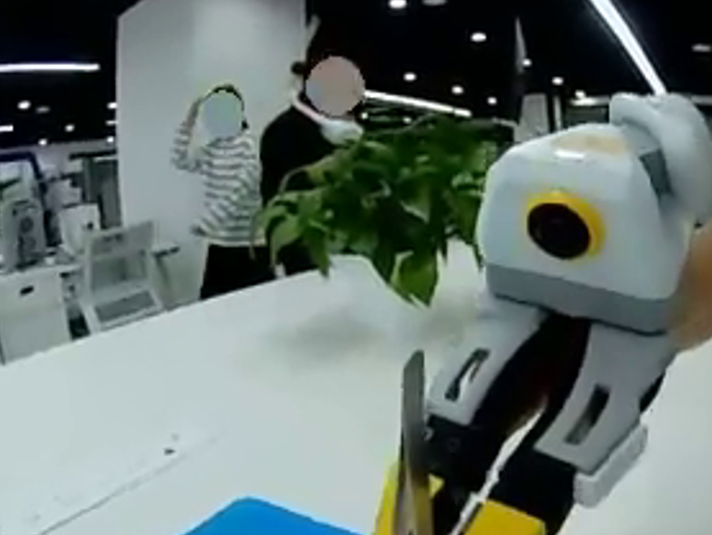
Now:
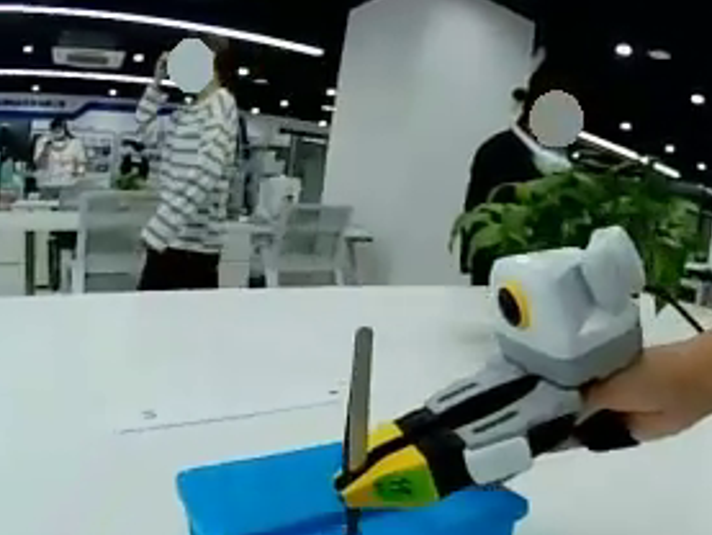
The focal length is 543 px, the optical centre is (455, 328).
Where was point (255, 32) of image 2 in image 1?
[30, 61]
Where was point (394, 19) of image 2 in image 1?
[163, 17]
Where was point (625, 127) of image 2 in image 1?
[410, 77]
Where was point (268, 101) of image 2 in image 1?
[54, 129]
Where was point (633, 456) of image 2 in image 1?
hidden
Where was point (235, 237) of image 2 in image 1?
[45, 283]
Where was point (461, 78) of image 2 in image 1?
[236, 64]
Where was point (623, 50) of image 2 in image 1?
[397, 3]
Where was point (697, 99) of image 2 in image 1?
[479, 36]
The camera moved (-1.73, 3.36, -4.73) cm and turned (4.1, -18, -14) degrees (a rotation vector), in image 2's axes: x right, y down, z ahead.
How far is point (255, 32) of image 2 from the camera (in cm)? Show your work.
Match in image 1: (30, 61)
Lens distortion: too large to triangulate
Depth by eye ≈ 448.1 cm
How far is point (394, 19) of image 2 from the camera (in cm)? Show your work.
Match in image 1: (163, 17)
Lens distortion: too large to triangulate
Depth by eye ≈ 339.1 cm
